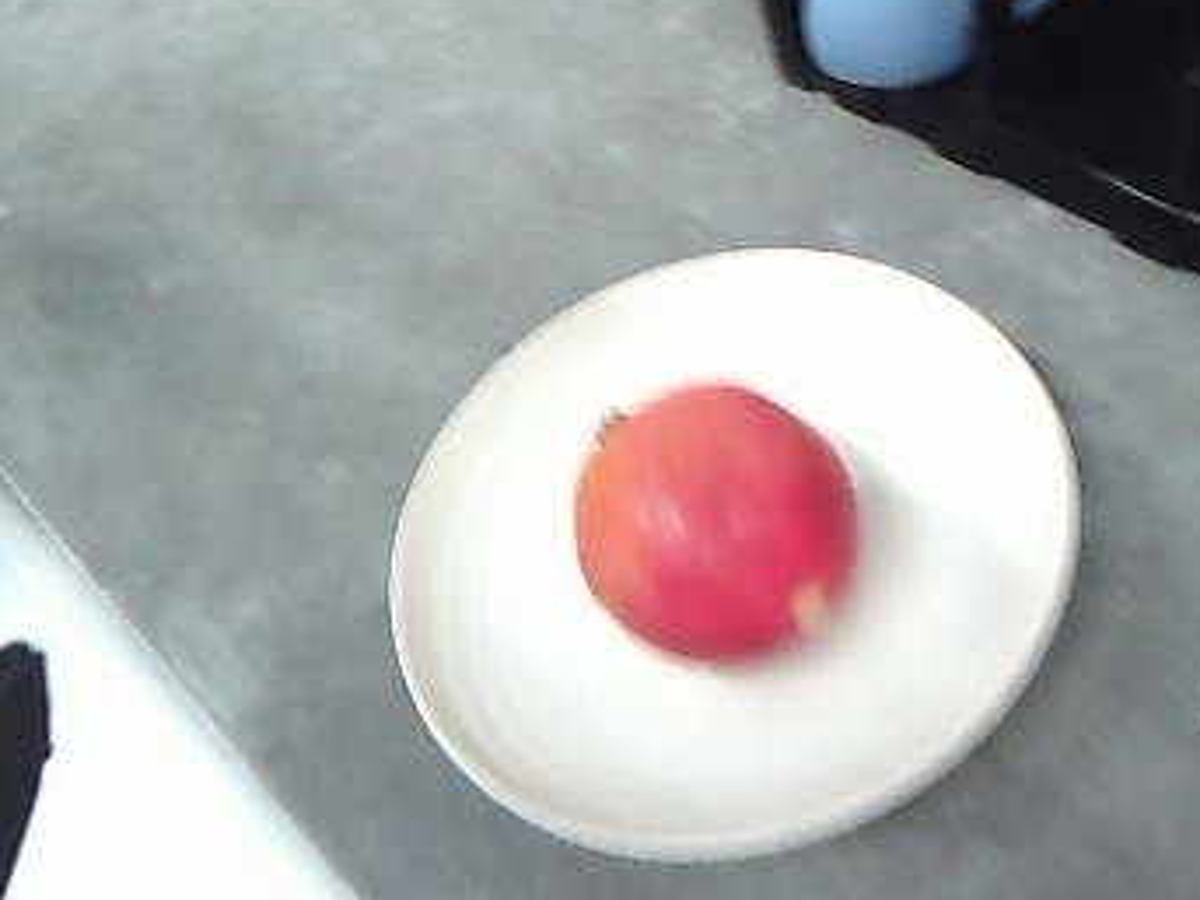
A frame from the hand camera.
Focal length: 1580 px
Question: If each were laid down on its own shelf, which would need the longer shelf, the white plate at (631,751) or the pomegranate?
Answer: The white plate.

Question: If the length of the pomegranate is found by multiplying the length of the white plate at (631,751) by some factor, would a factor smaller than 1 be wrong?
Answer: No.

